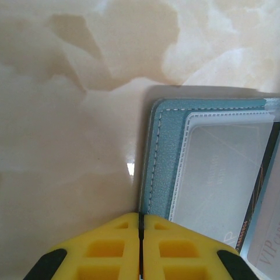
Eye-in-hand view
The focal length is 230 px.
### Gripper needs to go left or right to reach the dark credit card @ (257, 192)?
right

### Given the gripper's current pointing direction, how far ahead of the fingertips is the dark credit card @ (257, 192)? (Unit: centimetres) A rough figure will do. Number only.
3

